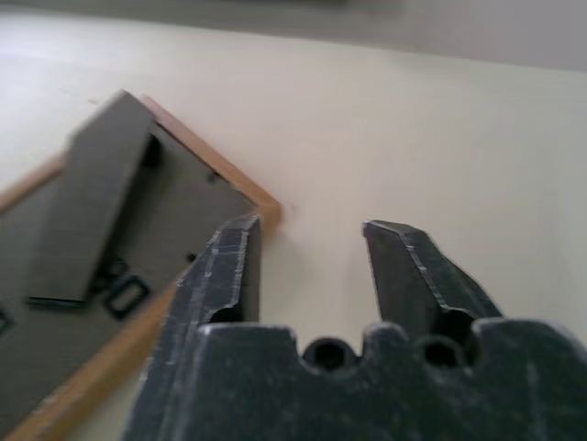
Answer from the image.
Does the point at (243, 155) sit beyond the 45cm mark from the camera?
No.
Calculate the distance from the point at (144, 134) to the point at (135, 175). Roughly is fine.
3cm.
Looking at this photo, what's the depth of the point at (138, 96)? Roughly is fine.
25cm.
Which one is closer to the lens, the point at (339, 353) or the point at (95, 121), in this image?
The point at (339, 353).
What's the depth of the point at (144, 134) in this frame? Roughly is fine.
19cm.
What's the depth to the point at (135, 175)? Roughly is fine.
18cm.
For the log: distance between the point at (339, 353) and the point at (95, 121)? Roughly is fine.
20cm.
